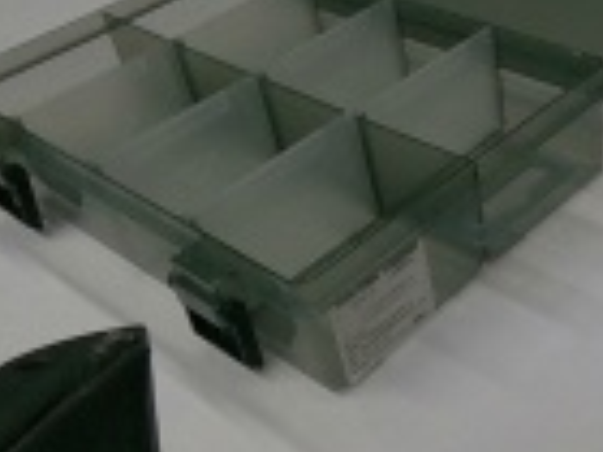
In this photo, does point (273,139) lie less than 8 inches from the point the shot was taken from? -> no
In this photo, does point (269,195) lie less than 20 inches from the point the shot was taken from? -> yes
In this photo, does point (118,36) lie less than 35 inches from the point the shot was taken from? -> yes
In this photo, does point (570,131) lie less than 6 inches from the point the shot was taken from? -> no
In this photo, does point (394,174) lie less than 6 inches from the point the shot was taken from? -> no
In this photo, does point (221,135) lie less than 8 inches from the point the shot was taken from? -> no
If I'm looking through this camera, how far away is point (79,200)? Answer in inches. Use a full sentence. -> The camera sees point (79,200) at a depth of 12.8 inches.
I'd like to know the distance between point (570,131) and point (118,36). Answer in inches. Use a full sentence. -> The vector from point (570,131) to point (118,36) has a length of 7.5 inches.
